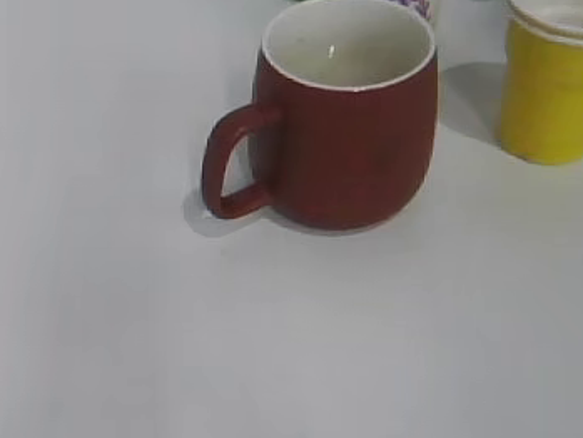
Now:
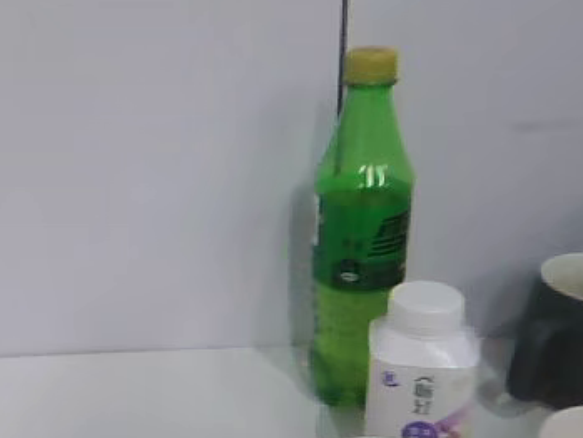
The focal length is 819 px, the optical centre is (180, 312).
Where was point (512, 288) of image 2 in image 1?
out of view
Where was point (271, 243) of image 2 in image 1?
out of view
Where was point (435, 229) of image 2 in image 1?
out of view
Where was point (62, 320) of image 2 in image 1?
out of view
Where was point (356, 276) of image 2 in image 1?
out of view
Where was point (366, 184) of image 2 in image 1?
out of view
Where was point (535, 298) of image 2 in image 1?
out of view
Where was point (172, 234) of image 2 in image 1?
out of view
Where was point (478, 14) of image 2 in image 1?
out of view
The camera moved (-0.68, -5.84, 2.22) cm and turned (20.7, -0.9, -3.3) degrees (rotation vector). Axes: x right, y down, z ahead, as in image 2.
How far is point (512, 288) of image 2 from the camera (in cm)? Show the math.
In image 1: out of view, so can't triangulate
Depth by eye ~ 62.5 cm
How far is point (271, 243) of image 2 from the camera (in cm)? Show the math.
In image 1: out of view, so can't triangulate
Depth by eye ~ 60.2 cm
